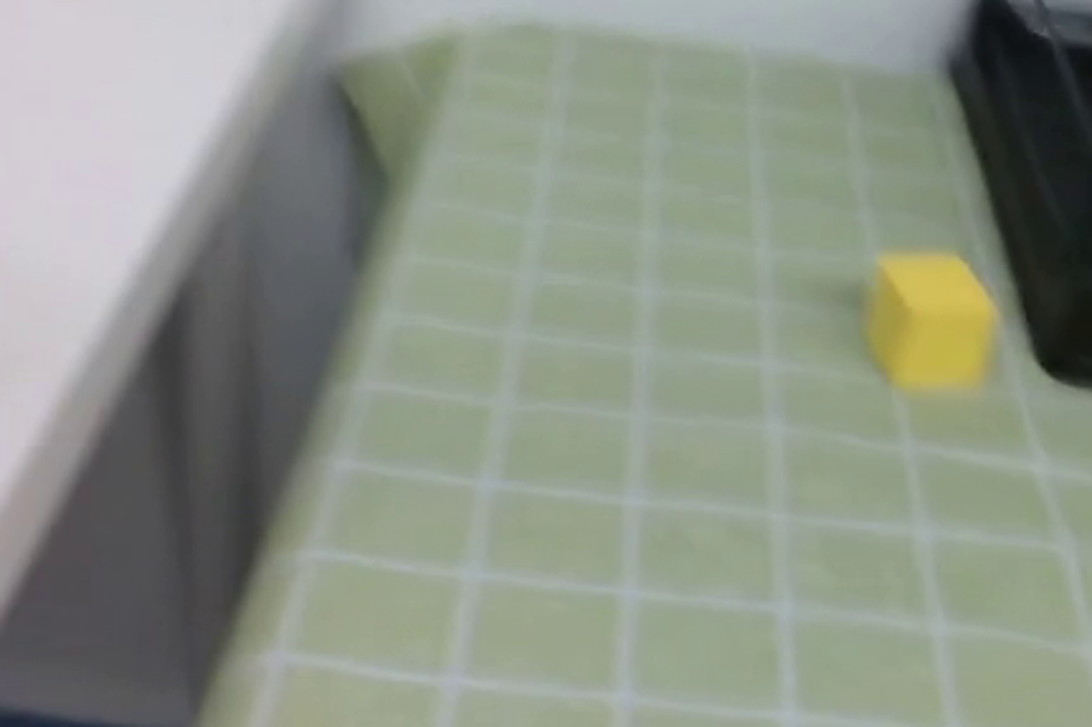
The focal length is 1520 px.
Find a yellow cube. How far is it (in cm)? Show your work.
Location: (933, 317)
Opposite edges: (932, 254), (932, 386)
Size in pixels = 386 - 254 = 132 px
Physical size ≈ 5.3 cm
Depth = focal length × physical size / size in pixels = 1520 × 5.3 / 132 = 61.0 cm
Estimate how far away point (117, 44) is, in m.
0.678
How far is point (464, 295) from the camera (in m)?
0.624
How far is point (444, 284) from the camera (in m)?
0.628
